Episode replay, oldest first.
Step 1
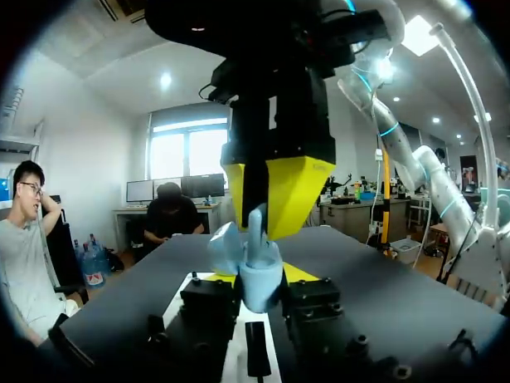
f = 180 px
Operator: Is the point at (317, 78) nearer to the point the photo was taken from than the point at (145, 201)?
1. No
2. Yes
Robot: 2.
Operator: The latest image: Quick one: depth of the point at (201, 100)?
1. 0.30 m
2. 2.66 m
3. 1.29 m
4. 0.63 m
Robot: 2.
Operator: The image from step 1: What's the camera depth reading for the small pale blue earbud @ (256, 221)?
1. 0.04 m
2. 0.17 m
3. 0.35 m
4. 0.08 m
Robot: 4.
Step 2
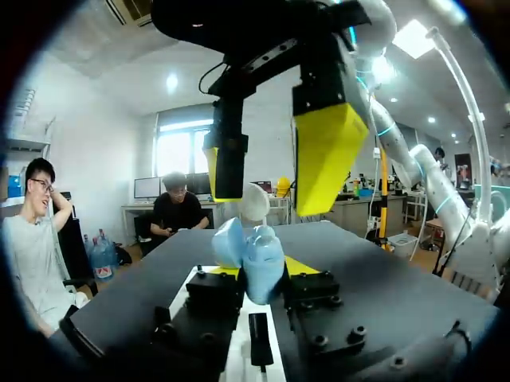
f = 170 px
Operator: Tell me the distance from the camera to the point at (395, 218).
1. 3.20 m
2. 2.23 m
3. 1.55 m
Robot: 3.
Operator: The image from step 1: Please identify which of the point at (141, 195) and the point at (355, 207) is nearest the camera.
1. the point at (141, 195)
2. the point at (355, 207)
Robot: 2.
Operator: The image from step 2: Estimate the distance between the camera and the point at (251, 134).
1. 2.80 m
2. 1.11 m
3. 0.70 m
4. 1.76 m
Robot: 1.
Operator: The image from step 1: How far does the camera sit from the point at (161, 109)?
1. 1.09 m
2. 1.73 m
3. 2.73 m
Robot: 3.
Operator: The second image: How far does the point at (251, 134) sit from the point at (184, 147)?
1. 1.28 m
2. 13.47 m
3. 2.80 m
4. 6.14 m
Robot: 1.
